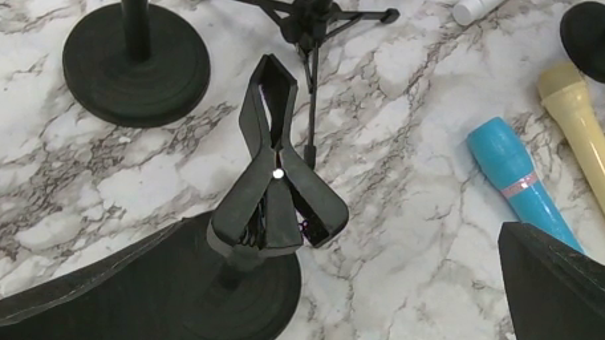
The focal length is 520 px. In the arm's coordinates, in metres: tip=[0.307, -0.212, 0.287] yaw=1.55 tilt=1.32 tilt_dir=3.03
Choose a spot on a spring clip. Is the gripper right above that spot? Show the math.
Spring clip: at (272, 179)
Going straight down, the gripper lands at: (243, 337)
Offset right in the picture ≈ -0.018 m (measured parallel to the ground, though from here the point appears right of the landing spot)
Offset up in the picture ≈ 0.033 m
Picture right, in the arm's axes = (cos(yaw), sin(yaw)) = (cos(1.55), sin(1.55)) = (0.021, 1.000)
Picture up, in the arm's axes = (-sin(yaw), cos(yaw)) = (-1.000, 0.021)
Move = offset right × picture right + offset up × picture up = -0.018 × (0.021, 1.000) + 0.033 × (-1.000, 0.021) = (-0.033, -0.017) m
Goal = tip + move = (0.307, -0.212) + (-0.033, -0.017) = (0.274, -0.229) m
Distance to move = √((-0.033)² + (-0.017)²) = 0.037 m
Lined up (within 0.02 m)? 0.037 ≥ 0.02, so no
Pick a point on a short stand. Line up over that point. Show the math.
Short stand: at (232, 304)
Going straight down, the gripper lands at: (243, 337)
Offset right in the picture ≈ -0.010 m
Offset up in the picture ≈ 0.022 m
Picture right, in the arm's axes = (cos(yaw), sin(yaw)) = (cos(1.55), sin(1.55)) = (0.021, 1.000)
Picture up, in the arm's axes = (-sin(yaw), cos(yaw)) = (-1.000, 0.021)
Move = offset right × picture right + offset up × picture up = -0.010 × (0.021, 1.000) + 0.022 × (-1.000, 0.021) = (-0.022, -0.010) m
Goal = tip + move = (0.307, -0.212) + (-0.022, -0.010) = (0.285, -0.222) m
Distance to move = √((-0.022)² + (-0.010)²) = 0.024 m
Already lined up (within 0.02 m)? 0.024 ≥ 0.02, so no
